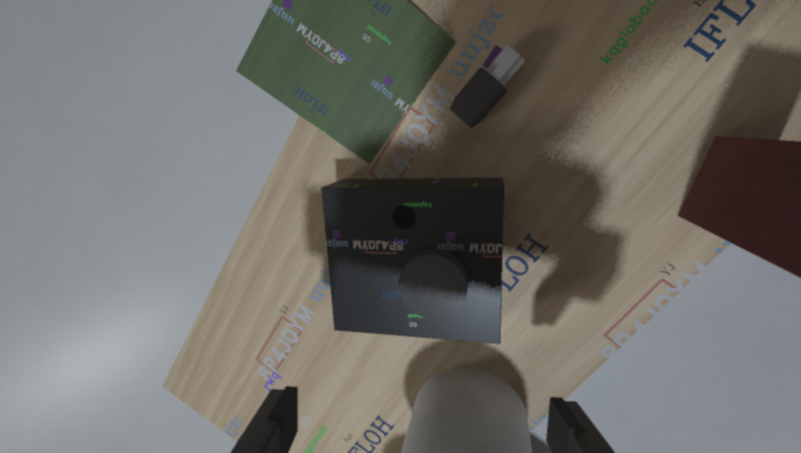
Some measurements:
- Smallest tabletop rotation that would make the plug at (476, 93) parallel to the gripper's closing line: 52°
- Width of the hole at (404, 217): 1.3cm
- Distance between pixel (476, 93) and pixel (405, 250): 8.6cm
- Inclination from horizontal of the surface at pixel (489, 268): 0°
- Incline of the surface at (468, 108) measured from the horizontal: 4°
